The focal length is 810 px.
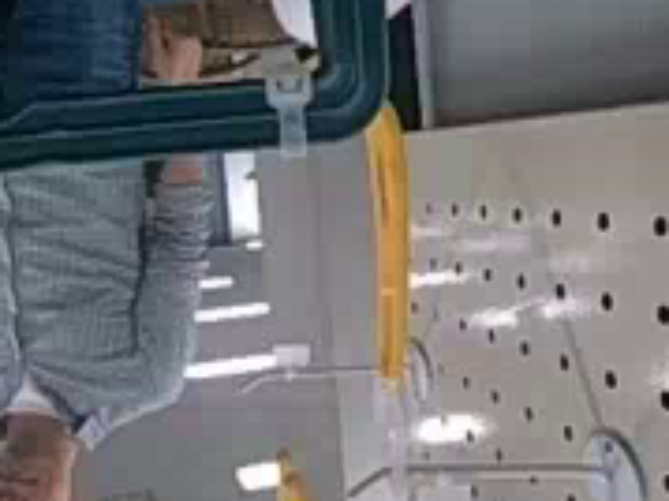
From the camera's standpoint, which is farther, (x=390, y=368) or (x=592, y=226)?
(x=592, y=226)

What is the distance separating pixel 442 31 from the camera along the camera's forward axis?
1.519 ft

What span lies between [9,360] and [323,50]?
1.128 meters

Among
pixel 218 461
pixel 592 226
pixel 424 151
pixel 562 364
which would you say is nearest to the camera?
pixel 592 226

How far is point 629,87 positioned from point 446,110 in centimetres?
15.8

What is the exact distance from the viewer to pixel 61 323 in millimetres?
1163

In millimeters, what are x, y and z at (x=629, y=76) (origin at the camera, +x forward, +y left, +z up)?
(318, -115, 68)

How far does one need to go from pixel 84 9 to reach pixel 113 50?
0.215 feet

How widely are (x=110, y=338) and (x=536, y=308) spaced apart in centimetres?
94.7

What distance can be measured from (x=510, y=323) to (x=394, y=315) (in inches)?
4.61

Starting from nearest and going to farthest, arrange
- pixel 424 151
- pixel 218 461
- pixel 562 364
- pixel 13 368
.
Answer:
pixel 562 364, pixel 424 151, pixel 13 368, pixel 218 461

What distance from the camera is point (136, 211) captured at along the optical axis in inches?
47.08

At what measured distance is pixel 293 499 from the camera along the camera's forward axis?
0.430 metres

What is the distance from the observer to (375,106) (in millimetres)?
146

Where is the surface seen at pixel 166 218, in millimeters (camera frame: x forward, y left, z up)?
(1192, 250, 47)

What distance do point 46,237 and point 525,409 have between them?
93.4cm

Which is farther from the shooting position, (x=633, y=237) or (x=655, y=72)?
(x=655, y=72)

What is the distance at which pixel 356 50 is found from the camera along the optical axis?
0.143 meters

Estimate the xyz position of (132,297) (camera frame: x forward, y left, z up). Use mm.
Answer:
(1209, 303, -70)

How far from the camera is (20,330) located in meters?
1.154

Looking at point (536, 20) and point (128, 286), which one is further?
point (128, 286)

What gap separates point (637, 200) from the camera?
0.895 ft

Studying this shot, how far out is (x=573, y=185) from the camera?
1.005 ft
